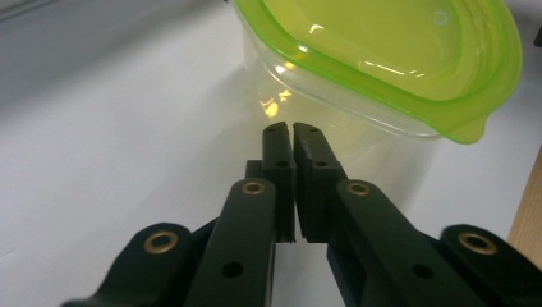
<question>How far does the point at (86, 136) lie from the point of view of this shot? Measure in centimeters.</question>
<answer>11.2 centimeters.</answer>
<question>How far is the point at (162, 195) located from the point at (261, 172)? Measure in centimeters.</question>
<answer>4.5 centimeters.</answer>
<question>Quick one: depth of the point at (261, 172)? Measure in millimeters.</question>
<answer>91 millimeters.</answer>
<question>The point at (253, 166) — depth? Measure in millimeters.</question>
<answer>93 millimeters.</answer>
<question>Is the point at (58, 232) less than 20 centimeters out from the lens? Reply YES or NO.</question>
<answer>YES.</answer>
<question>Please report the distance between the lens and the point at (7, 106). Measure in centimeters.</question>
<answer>11.0 centimeters.</answer>
